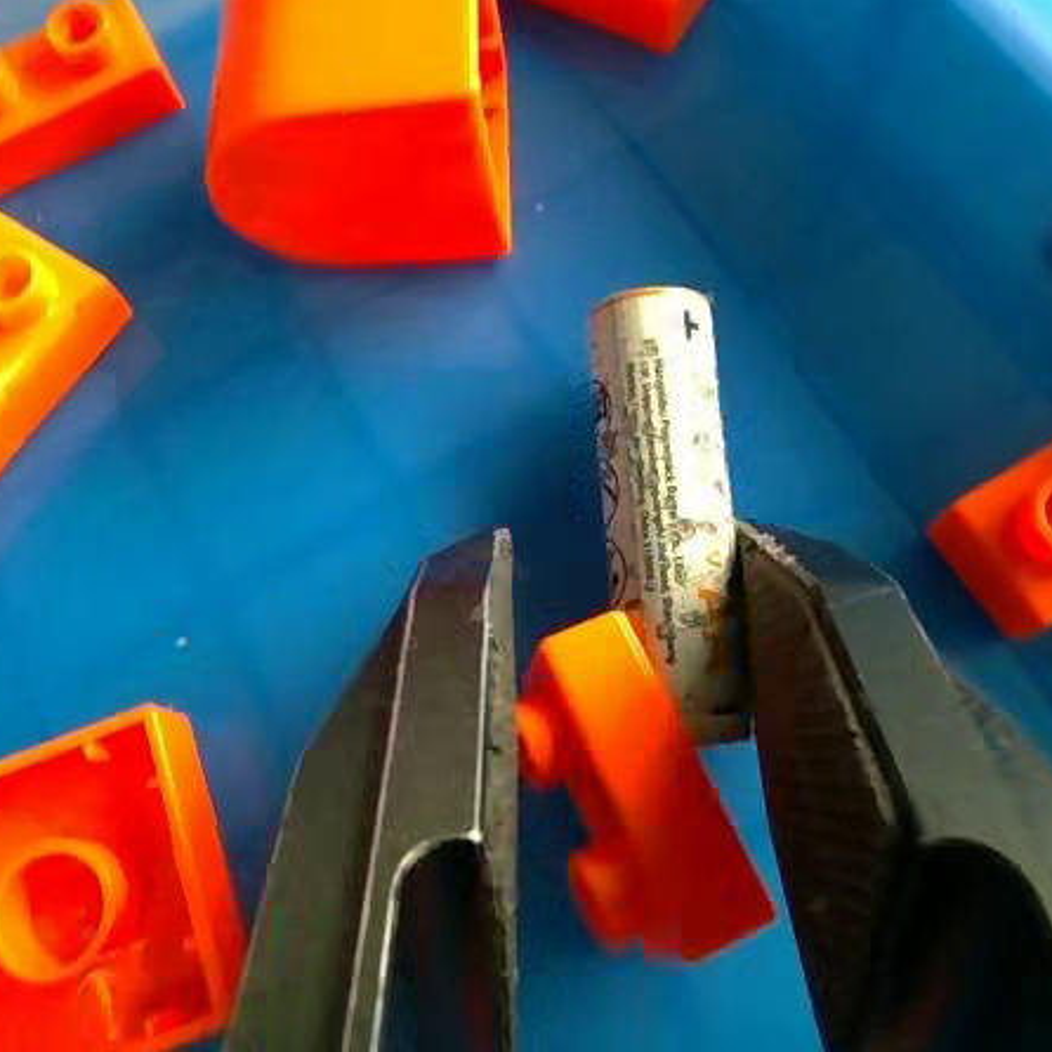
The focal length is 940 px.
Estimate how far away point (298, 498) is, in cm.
11.4
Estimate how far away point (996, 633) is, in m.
0.101
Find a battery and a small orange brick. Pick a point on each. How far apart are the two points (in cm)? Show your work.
Battery: at (661, 487), depth ≈ 9.2 cm
Small orange brick: at (638, 779), depth ≈ 8.3 cm
Gap in the image plane ≈ 2.6 cm
Depth gap = 9.2 − 8.3 = 0.9 cm
Distance = √(gap in the image plane² + depth gap²) = √(2.6² + 0.9²) = 2.8 cm
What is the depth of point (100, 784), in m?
0.095
